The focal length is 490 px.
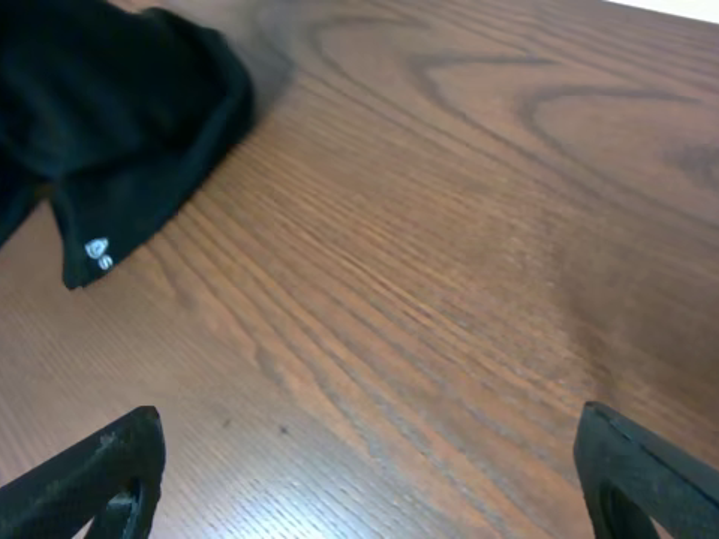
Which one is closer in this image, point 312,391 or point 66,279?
point 312,391

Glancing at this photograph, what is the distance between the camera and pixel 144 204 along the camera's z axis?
0.383m

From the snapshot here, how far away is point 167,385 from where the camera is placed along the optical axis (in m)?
0.321

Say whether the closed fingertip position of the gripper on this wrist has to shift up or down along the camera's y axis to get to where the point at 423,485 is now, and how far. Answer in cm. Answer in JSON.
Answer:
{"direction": "down", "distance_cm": 7.8}

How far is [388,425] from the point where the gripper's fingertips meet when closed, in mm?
183

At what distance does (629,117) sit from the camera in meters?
0.301

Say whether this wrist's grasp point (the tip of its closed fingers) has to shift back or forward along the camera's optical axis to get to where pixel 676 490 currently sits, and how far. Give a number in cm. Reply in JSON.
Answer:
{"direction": "back", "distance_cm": 3.0}

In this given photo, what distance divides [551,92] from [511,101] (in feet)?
0.088

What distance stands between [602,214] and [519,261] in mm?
56

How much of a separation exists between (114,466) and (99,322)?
31.6cm

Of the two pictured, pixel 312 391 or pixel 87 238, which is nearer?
pixel 312 391

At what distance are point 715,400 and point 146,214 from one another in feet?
1.265

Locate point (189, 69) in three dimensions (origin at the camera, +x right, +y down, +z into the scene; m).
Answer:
(-0.137, -0.162, 0.392)

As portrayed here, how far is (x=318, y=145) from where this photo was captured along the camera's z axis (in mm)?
366

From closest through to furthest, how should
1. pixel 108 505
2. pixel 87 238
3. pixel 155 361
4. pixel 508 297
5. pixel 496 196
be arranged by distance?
pixel 108 505, pixel 508 297, pixel 496 196, pixel 155 361, pixel 87 238

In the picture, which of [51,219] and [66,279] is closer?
[66,279]

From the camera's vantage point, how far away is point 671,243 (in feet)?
0.866

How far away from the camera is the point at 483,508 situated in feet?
0.788

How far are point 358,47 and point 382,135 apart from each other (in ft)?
0.319

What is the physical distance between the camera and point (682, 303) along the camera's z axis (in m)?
0.251

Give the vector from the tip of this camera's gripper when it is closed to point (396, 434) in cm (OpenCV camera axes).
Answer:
(1.9, 5.6, 17.2)

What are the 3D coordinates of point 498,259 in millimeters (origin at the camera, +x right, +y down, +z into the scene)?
(83, -6, 290)

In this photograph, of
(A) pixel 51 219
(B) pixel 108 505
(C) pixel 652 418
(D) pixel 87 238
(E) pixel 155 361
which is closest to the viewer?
(B) pixel 108 505

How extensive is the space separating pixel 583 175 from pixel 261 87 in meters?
0.267

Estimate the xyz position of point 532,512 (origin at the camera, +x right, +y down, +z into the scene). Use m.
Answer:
(0.084, 0.118, 0.233)

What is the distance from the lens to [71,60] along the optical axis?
34.6cm

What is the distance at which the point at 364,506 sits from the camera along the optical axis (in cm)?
25.7
